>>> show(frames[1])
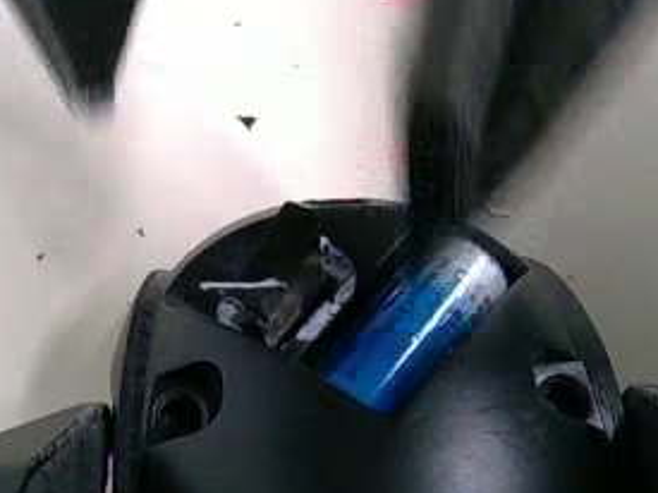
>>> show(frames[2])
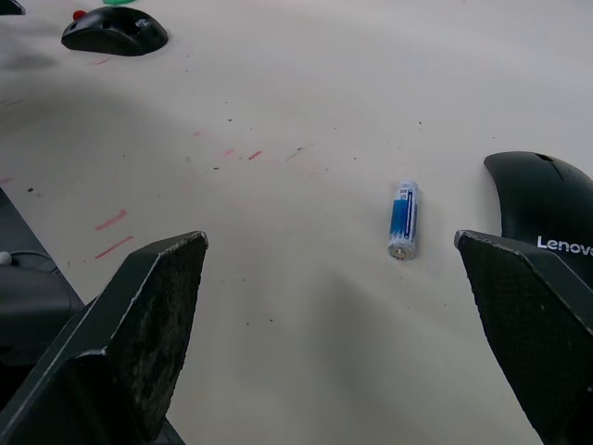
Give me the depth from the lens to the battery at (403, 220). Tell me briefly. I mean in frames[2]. That's 18.6 centimeters.
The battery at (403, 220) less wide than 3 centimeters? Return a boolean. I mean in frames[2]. true
